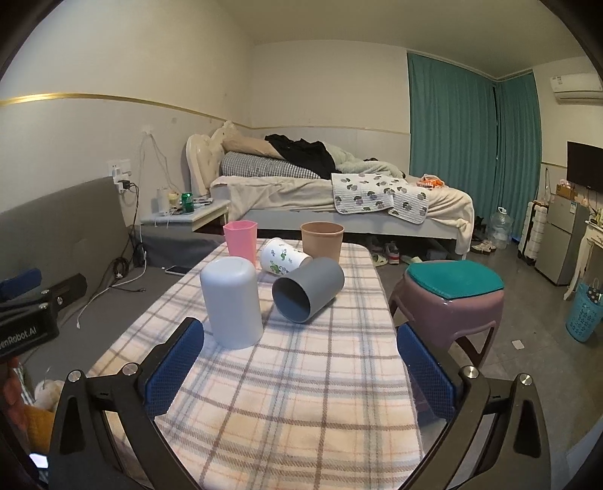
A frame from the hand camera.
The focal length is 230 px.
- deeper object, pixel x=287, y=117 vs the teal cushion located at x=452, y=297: pixel x=287, y=117
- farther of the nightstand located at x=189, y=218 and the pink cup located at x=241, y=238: the nightstand
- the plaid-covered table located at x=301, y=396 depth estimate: 207mm
